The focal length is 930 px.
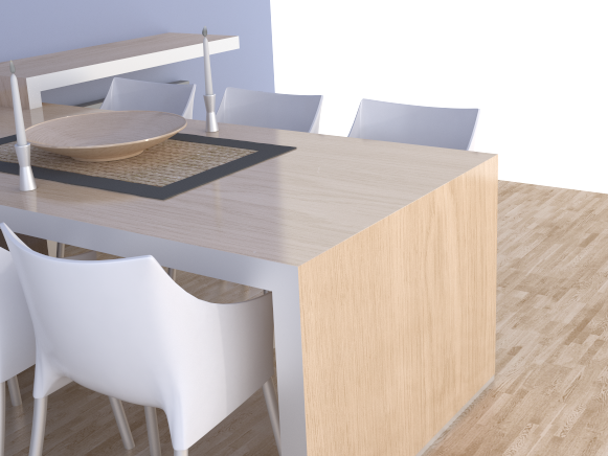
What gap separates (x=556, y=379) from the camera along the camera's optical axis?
285 cm

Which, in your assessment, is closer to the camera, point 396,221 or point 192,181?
point 396,221

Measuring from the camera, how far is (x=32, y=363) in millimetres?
2301

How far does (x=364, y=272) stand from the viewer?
6.88 ft

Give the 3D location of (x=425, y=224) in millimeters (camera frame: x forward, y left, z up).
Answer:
(2318, -304, 9)

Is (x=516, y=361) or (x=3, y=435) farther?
(x=516, y=361)

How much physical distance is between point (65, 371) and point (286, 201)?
655 millimetres

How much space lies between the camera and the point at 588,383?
2.82 metres

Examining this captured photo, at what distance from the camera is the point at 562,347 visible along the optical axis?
3.05 meters

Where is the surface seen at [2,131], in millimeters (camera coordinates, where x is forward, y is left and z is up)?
(3226, 1040, 335)

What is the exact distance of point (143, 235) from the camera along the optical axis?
210cm

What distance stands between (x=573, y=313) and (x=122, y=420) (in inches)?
64.6

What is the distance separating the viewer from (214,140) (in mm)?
2942

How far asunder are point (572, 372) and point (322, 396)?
117cm

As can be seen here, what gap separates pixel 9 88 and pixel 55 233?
154 cm

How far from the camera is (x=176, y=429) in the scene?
1903mm

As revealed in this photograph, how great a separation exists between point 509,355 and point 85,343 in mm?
1584

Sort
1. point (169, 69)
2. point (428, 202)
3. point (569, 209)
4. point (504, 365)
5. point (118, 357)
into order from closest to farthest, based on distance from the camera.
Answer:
point (118, 357)
point (428, 202)
point (504, 365)
point (569, 209)
point (169, 69)

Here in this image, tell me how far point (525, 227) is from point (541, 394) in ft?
5.04

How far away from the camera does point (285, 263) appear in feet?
6.21

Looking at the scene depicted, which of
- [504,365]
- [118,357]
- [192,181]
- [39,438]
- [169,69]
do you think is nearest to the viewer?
[118,357]

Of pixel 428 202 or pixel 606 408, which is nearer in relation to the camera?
pixel 428 202

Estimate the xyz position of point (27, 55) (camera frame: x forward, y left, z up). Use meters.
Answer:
(4.10, 1.22, 0.76)
